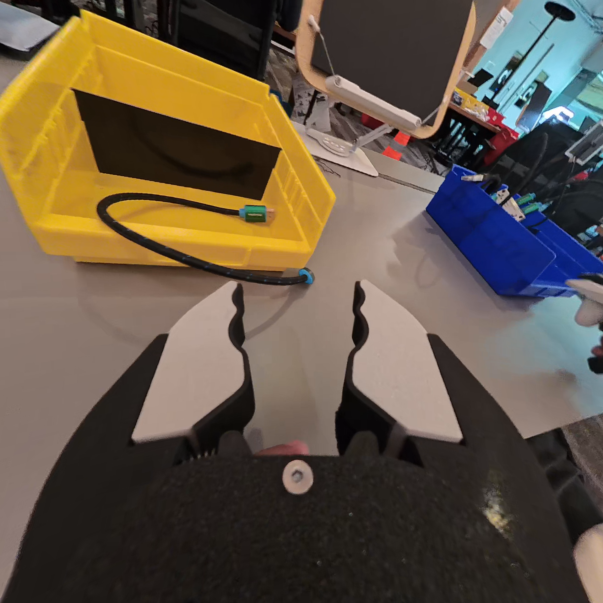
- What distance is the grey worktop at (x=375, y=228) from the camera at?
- about 44.6 centimetres
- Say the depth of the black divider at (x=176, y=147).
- about 27.3 centimetres
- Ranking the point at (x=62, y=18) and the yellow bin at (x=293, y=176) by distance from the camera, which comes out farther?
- the point at (x=62, y=18)
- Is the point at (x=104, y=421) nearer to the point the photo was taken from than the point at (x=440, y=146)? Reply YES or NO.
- YES
